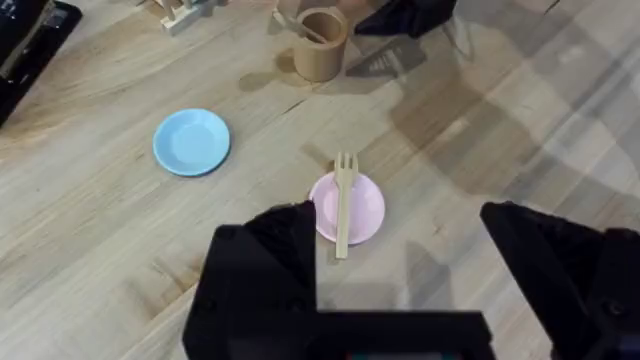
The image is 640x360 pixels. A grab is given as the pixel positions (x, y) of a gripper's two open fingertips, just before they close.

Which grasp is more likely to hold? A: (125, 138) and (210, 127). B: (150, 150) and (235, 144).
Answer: B

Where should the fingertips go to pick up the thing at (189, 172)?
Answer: [[153, 163], [231, 127]]

